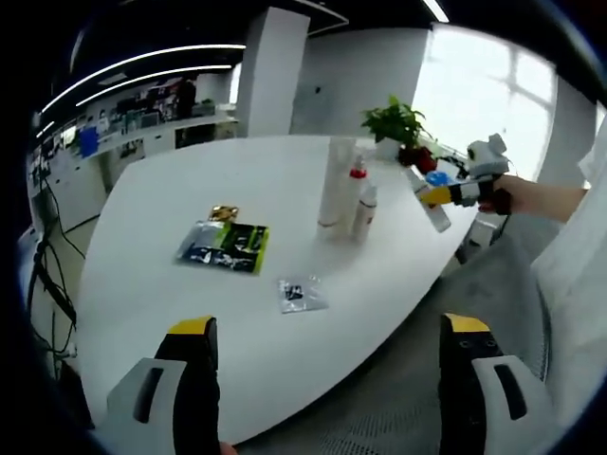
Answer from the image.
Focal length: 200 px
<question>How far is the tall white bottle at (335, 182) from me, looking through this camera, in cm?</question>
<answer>The depth is 31.0 cm.</answer>
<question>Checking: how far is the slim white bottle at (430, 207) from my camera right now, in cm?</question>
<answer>Its depth is about 29.0 cm.</answer>
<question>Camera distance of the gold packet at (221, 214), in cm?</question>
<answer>38.8 cm from the camera.</answer>
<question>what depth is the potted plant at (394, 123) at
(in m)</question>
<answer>About 0.919 m from the camera.</answer>
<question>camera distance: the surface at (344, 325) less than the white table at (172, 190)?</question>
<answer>yes</answer>
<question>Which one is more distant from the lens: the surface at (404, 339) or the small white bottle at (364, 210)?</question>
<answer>Probably the small white bottle at (364, 210).</answer>
